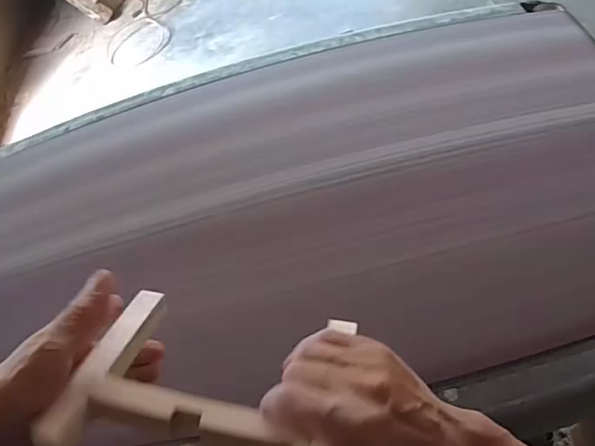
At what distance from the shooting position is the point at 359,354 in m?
0.29

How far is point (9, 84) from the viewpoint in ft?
8.56

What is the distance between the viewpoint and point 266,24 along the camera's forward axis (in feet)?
7.69

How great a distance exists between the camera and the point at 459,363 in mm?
420

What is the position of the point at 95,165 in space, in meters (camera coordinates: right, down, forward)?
(-0.250, -0.076, 0.636)

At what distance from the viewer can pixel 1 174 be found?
68.7cm

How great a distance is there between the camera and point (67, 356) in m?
0.28

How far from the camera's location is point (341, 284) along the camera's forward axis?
0.47 metres

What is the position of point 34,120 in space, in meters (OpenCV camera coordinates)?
(-1.224, -0.505, 2.294)

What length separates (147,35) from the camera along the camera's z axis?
8.198 feet

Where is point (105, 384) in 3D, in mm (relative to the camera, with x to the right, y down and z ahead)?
(-112, 93, 289)

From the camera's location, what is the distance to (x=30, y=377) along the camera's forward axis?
26.1 centimetres
